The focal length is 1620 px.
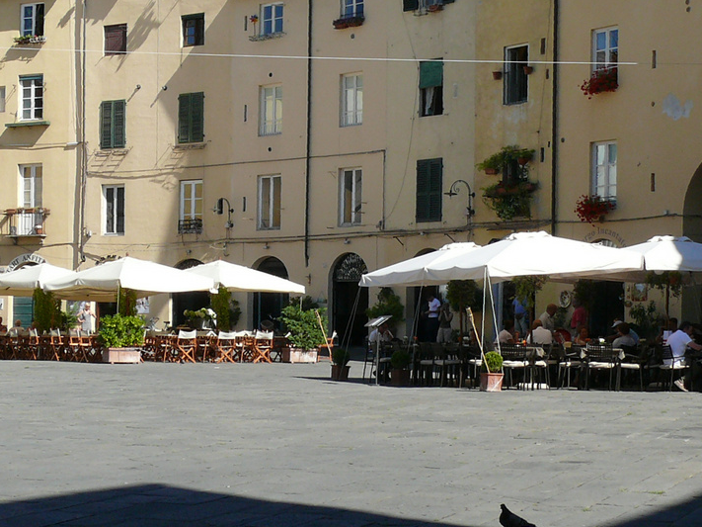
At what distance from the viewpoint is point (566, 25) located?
130ft

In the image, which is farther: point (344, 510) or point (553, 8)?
point (553, 8)

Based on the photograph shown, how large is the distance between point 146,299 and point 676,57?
64.2 ft

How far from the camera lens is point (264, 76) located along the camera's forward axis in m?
47.9

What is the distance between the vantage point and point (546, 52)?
132ft

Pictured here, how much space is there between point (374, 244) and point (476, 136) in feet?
15.1

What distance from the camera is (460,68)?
42709 millimetres

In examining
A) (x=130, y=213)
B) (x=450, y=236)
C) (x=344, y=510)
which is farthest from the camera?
(x=130, y=213)

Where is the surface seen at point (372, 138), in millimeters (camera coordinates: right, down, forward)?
(604, -3464, 45060)

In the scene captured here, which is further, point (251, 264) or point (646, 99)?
point (251, 264)

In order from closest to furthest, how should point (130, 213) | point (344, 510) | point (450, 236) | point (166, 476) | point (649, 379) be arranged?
1. point (344, 510)
2. point (166, 476)
3. point (649, 379)
4. point (450, 236)
5. point (130, 213)

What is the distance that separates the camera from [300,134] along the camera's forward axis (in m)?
46.9

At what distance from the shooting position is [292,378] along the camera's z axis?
96.8 feet

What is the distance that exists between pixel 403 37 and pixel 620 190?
361 inches

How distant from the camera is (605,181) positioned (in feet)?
126

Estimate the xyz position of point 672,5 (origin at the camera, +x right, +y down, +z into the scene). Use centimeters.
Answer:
(721, -578, 3639)

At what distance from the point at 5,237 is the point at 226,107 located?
30.1 feet

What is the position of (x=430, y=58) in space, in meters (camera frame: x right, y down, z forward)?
(2.15, -5.50, 43.47)

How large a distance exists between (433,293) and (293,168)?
261 inches

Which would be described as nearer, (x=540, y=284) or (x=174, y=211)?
(x=540, y=284)

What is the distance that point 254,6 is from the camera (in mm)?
48263

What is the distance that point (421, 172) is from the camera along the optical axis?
4360cm

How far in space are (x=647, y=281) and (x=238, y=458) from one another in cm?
1390
